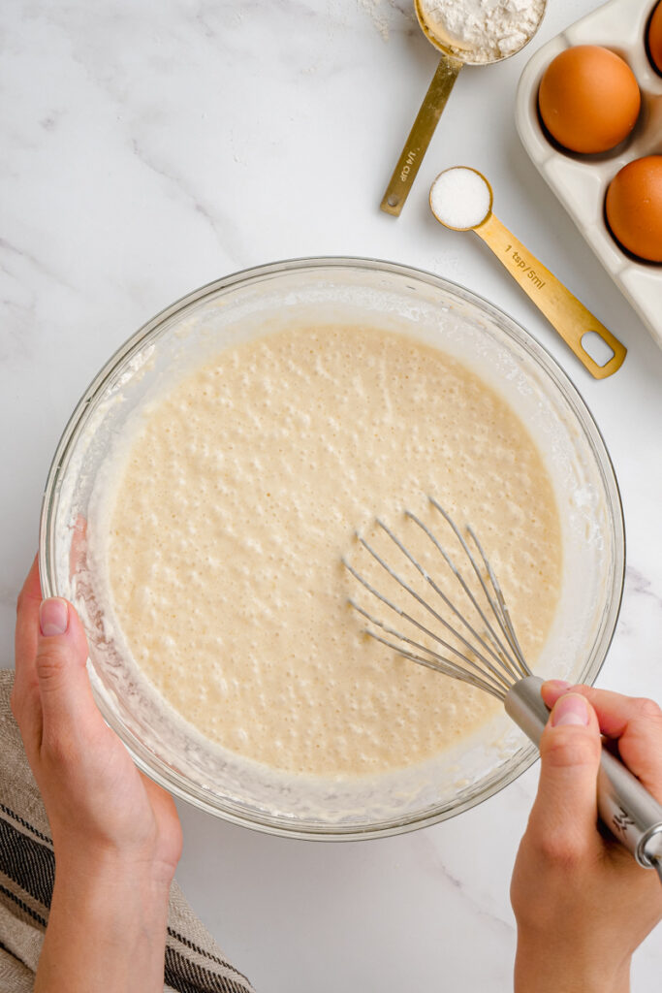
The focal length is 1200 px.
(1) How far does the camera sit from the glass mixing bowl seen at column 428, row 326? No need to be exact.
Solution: 530 millimetres
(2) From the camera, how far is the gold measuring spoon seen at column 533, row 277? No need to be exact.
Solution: 527 millimetres
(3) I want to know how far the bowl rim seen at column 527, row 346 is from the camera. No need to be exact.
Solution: 506 millimetres
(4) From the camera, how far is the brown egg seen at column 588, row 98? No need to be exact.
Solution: 501 millimetres
